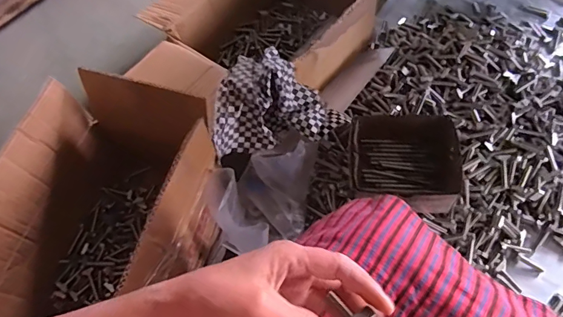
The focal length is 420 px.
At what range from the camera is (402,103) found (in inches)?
30.30

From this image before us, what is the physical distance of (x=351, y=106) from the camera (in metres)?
0.79

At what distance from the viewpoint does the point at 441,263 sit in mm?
360

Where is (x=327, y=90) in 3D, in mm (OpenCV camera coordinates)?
(88, -129, 795)

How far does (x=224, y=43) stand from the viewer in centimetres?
92.0

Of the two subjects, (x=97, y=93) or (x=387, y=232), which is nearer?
(x=387, y=232)

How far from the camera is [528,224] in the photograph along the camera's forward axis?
0.72 metres

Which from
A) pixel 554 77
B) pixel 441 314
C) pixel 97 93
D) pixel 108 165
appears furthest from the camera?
pixel 554 77

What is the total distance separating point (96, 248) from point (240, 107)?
0.35m

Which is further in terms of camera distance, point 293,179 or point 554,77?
point 554,77

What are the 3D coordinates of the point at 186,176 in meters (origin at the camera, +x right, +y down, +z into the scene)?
(-0.127, 0.024, 0.560)

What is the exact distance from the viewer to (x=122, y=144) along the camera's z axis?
75.7 cm

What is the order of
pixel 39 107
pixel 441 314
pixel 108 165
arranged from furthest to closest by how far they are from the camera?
pixel 108 165
pixel 39 107
pixel 441 314

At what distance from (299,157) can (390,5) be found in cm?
54.3

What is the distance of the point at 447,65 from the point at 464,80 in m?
0.04

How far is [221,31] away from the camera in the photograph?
2.952 feet

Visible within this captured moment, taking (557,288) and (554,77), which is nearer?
(557,288)

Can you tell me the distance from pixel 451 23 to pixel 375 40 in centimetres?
16.0

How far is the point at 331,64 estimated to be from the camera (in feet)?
2.61

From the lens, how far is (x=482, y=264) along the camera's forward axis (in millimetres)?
691

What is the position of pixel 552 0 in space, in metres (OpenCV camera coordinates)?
(0.627, -0.366, 0.970)

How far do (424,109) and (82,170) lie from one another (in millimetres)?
615

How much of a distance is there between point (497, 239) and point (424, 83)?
0.984 ft
